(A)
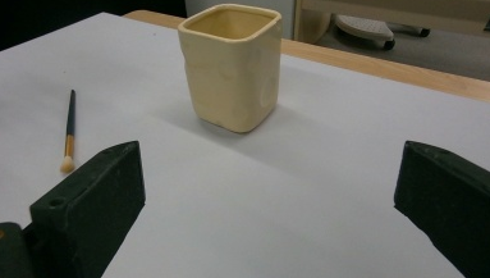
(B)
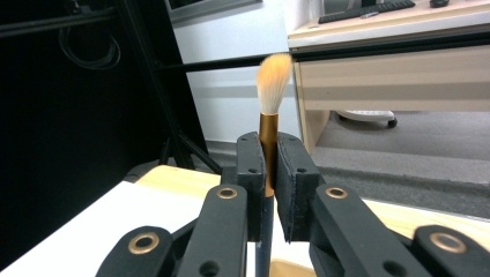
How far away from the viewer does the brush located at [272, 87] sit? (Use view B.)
around 9.1 cm
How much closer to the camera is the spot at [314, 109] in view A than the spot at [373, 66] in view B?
80.3 cm
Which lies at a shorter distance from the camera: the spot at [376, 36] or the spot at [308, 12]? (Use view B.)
the spot at [376, 36]
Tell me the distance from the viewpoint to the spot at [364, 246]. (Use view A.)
around 20.8 cm
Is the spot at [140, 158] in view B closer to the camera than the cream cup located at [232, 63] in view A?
no
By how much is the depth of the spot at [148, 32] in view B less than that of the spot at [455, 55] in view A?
24.8 cm
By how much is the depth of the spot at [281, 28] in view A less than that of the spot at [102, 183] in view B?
112.4 cm
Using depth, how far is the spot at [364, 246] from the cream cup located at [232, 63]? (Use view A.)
around 17.9 cm
